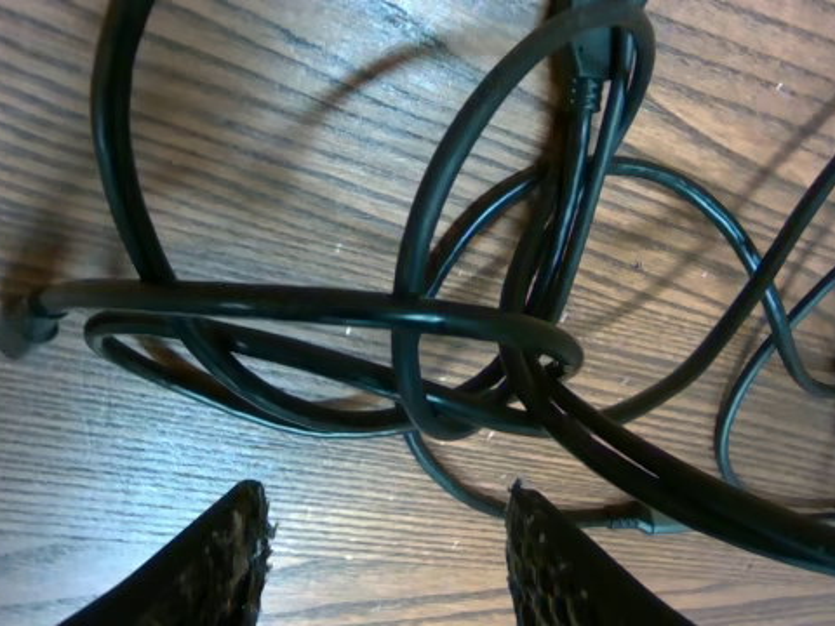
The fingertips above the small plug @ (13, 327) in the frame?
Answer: No.
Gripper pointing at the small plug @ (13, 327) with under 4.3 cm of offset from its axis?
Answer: No.
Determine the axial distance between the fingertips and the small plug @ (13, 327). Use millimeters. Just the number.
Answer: 45
